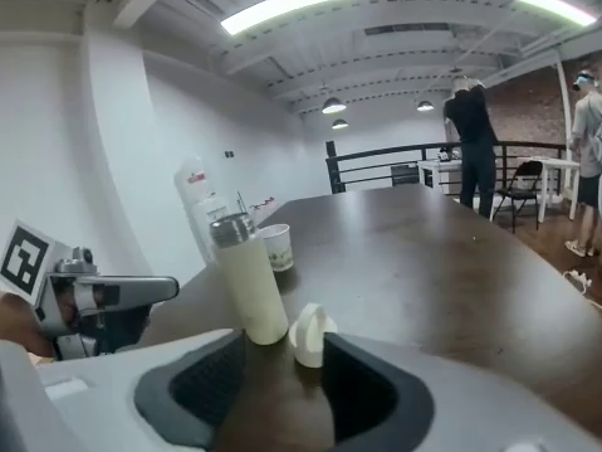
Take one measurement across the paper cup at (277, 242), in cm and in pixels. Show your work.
Actual size ≈ 10.5 cm
Edge pixels: (271, 224), (286, 270)
Apparent size = √((286 − 271)² + (270 − 224)²) = 48 px
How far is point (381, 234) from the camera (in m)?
0.46
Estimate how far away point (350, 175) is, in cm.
551.6
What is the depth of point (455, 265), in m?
0.27
